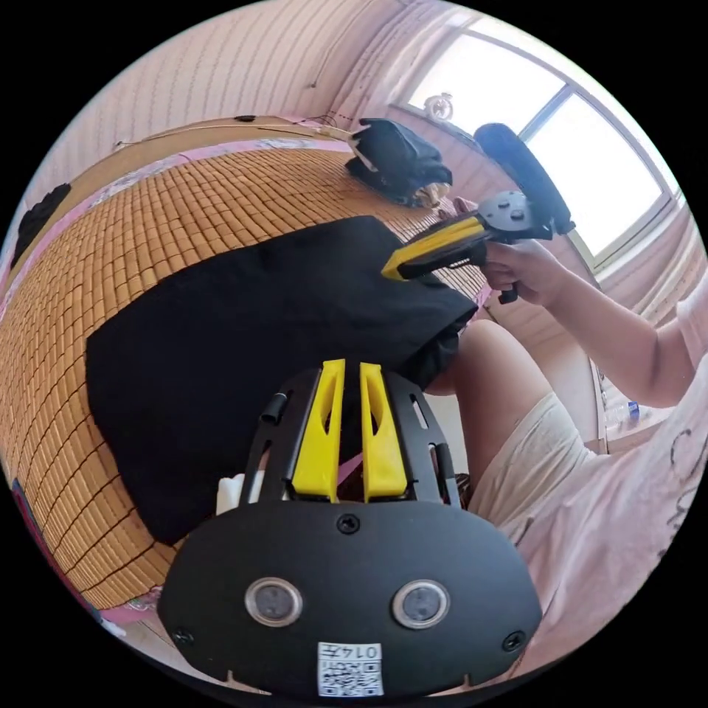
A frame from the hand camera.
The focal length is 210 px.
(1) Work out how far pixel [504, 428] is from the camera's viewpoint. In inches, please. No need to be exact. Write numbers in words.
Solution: Twelve inches
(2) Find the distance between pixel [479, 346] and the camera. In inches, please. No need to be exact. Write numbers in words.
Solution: Seventeen inches
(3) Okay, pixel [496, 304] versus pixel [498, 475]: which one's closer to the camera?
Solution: Pixel [498, 475]
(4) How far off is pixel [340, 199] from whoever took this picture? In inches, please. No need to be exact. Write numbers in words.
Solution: Twenty inches
